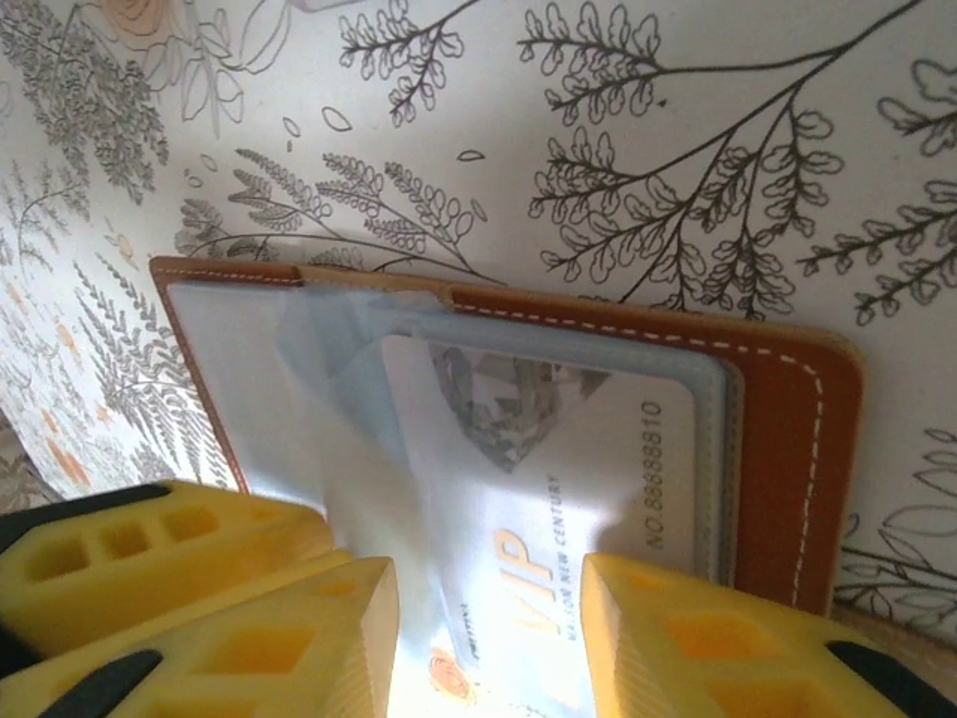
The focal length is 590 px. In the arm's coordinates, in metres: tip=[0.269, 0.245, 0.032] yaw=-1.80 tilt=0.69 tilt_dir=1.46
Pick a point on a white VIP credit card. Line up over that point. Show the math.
White VIP credit card: at (598, 464)
Spot straight below the gripper: (536, 532)
Gap right in the picture ~ 0.011 m
Gap up in the picture ~ 0.021 m
Picture right, in the arm's axes = (cos(yaw), sin(yaw)) = (cos(-1.80), sin(-1.80)) = (-0.227, -0.974)
Picture up, in the arm's axes = (-sin(yaw), cos(yaw)) = (0.974, -0.227)
Move = gap right * picture right + gap up * picture up = 0.011 * (-0.227, -0.974) + 0.021 * (0.974, -0.227) = (0.018, -0.015) m
Goal = tip + move = (0.269, 0.245) + (0.018, -0.015) = (0.287, 0.230) m
Length of the move = sqrt(0.018**2 + (-0.015)**2) = 0.023 m
Lined up before the move (within 0.02 m)? 0.023 >= 0.02, so no
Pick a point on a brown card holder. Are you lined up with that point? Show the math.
Brown card holder: at (785, 449)
Spot straight below the gripper: (536, 532)
Gap right in the picture ~ 0.033 m
Gap up in the picture ~ 0.031 m
Picture right, in the arm's axes = (cos(yaw), sin(yaw)) = (cos(-1.80), sin(-1.80)) = (-0.227, -0.974)
Picture up, in the arm's axes = (-sin(yaw), cos(yaw)) = (0.974, -0.227)
Move = gap right * picture right + gap up * picture up = 0.033 * (-0.227, -0.974) + 0.031 * (0.974, -0.227) = (0.023, -0.039) m
Goal = tip + move = (0.269, 0.245) + (0.023, -0.039) = (0.292, 0.206) m
Length of the move = sqrt(0.023**2 + (-0.039)**2) = 0.045 m
Lined up (within 0.02 m)? 0.045 >= 0.02, so no
